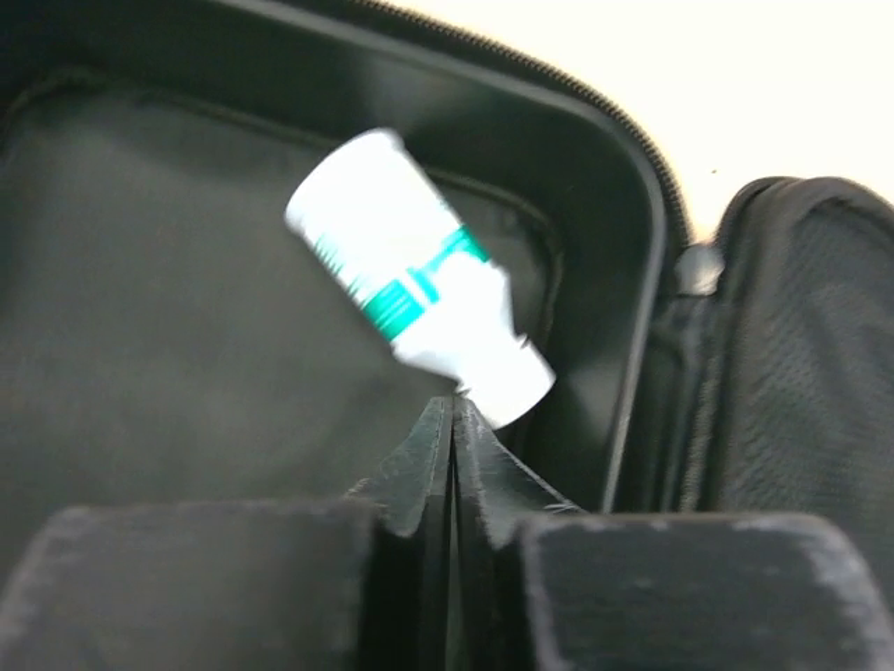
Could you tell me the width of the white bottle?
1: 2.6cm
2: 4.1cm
2
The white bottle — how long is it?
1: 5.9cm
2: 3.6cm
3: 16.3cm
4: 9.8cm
4
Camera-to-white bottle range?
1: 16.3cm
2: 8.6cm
1
